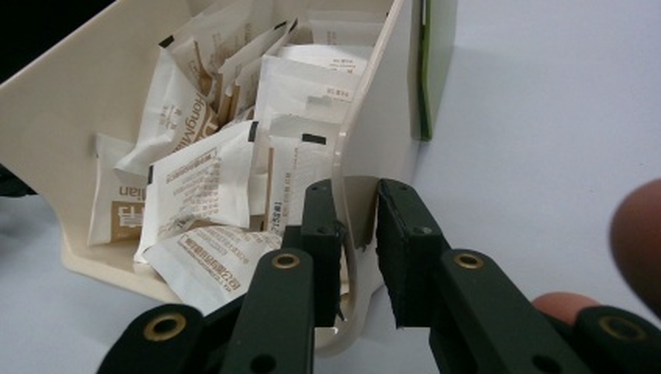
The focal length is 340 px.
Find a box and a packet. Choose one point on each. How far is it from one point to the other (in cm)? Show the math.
Box: at (72, 97), depth ≈ 13.8 cm
Packet: at (205, 261), depth ≈ 11.3 cm
Difference across the image ≈ 8.9 cm
Depth difference = 13.8 − 11.3 = 2.5 cm
Total distance = √(difference across the image² + depth difference²) = √(8.9² + 2.5²) = 9.2 cm
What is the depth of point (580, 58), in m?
0.235
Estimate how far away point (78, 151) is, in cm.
14.2
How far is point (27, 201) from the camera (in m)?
0.266
